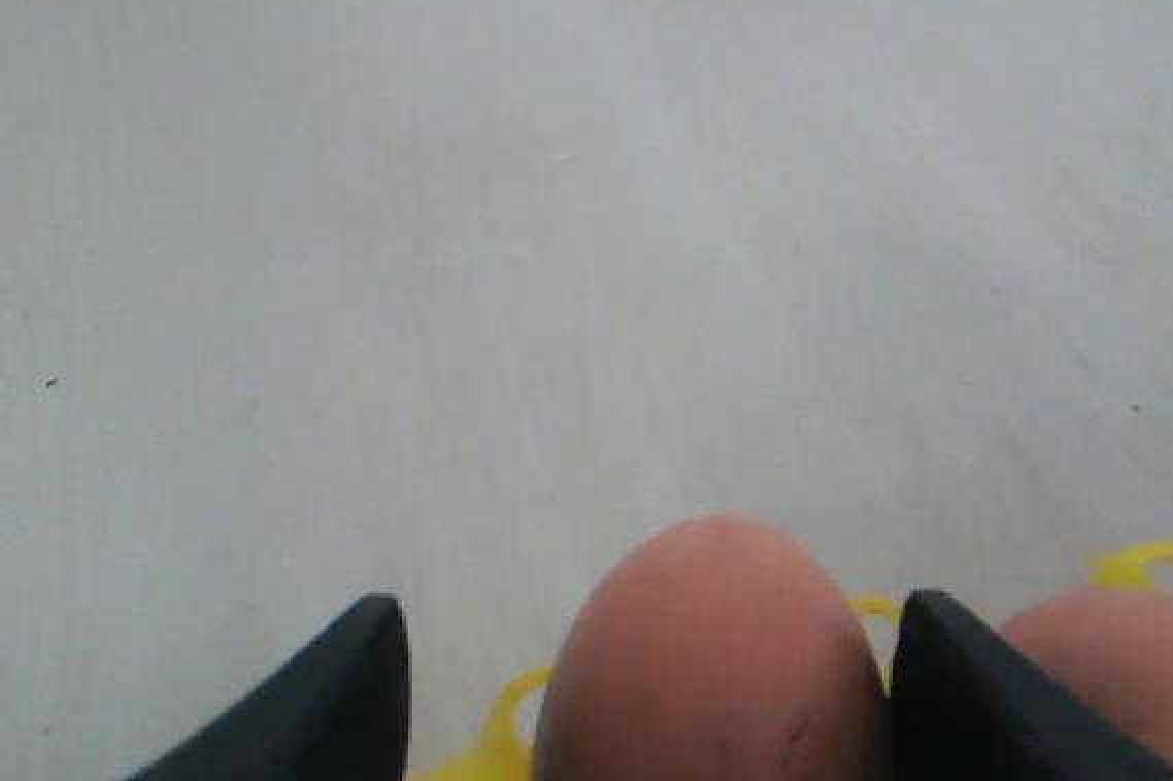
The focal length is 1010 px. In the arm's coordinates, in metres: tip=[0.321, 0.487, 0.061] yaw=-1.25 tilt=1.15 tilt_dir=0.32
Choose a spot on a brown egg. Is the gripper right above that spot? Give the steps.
Brown egg: at (712, 724)
Spot straight below the gripper: (651, 662)
Gap right in the picture ≈ 0.007 m
Gap up in the picture ≈ -0.015 m
Picture right, in the arm's axes = (cos(yaw), sin(yaw)) = (cos(-1.25), sin(-1.25)) = (0.315, -0.949)
Picture up, in the arm's axes = (-sin(yaw), cos(yaw)) = (0.949, 0.315)
Move = gap right × picture right + gap up × picture up = 0.007 × (0.315, -0.949) + (-0.015) × (0.949, 0.315) = (-0.012, -0.011) m
Target = tip + move = (0.321, 0.487) + (-0.012, -0.011) = (0.309, 0.476) m
Distance to move = √((-0.012)² + (-0.011)²) = 0.016 m
Lined up (within 0.02 m)? 0.016 < 0.02, so yes
